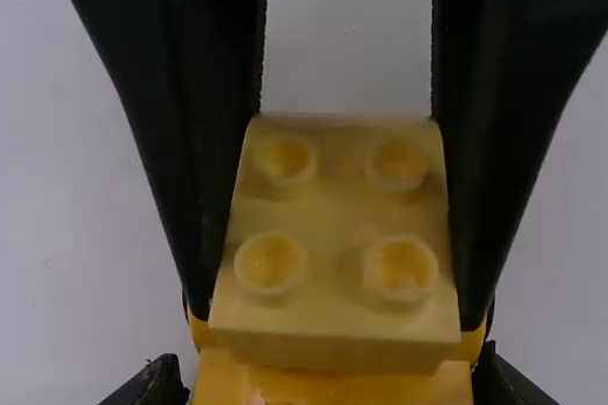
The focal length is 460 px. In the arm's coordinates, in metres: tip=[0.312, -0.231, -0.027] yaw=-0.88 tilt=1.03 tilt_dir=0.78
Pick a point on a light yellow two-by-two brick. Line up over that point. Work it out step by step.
Light yellow two-by-two brick: at (335, 218)
Spot straight below the gripper: (319, 383)
Offset right in the picture ≈ 0.008 m
Offset up in the picture ≈ 0.014 m
Picture right, in the arm's axes = (cos(yaw), sin(yaw)) = (cos(-0.88), sin(-0.88)) = (0.637, -0.771)
Picture up, in the arm's axes = (-sin(yaw), cos(yaw)) = (0.771, 0.637)
Move = offset right · picture right + offset up · picture up = 0.008 · (0.637, -0.771) + 0.014 · (0.771, 0.637) = (0.016, 0.003) m
New position = tip + move = (0.312, -0.231) + (0.016, 0.003) = (0.328, -0.228) m
Length of the move = √(0.016² + 0.003²) = 0.016 m
Lined up to begin with (within 0.02 m)? 0.016 < 0.02, so yes
